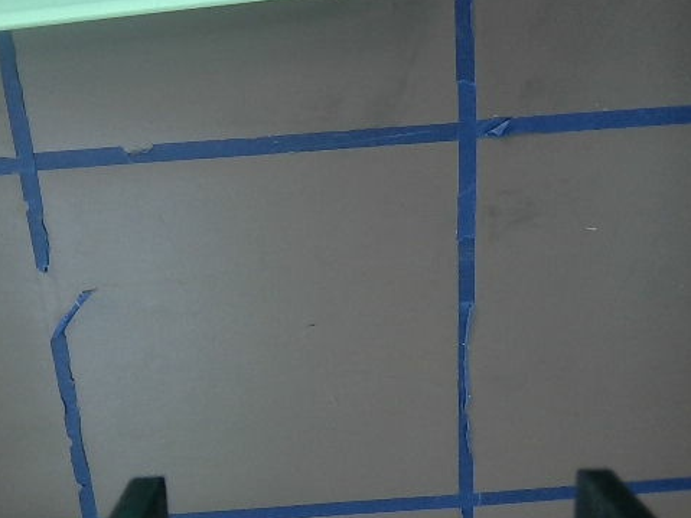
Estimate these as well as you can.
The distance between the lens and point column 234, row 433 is 418 mm.
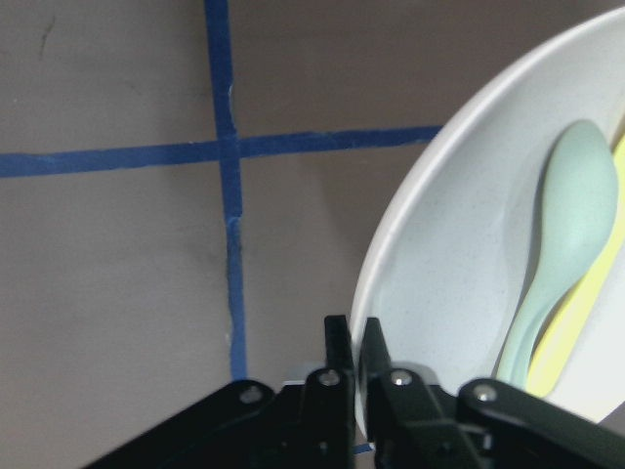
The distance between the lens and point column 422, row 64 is 233 mm.
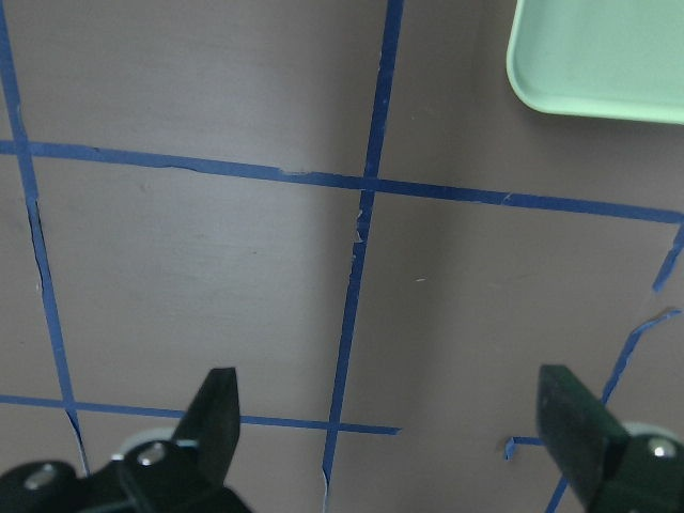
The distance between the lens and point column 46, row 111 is 328 mm.
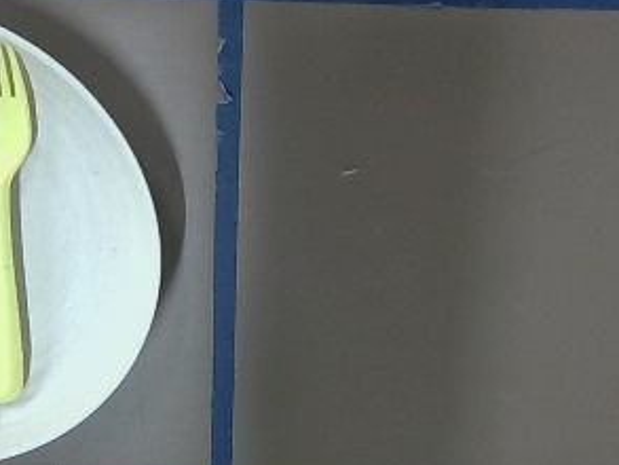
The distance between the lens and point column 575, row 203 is 421 mm.
